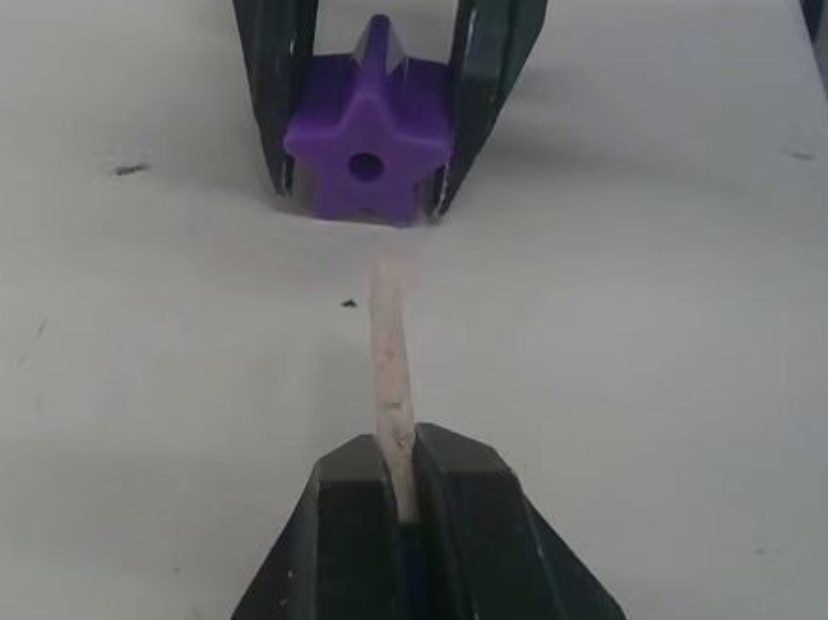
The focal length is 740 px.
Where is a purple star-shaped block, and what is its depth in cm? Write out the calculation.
Location: (371, 130)
Edges: (342, 218), (401, 50)
Size in the image = √((401 - 342)² + (218 - 50)²) = 178 px
Real size ≈ 3.6 cm
Depth = focal length · real size / size in the image = 740 · 3.6 / 178 = 15.0 cm
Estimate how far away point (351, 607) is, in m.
0.062
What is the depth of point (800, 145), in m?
0.168
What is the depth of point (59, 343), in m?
0.136
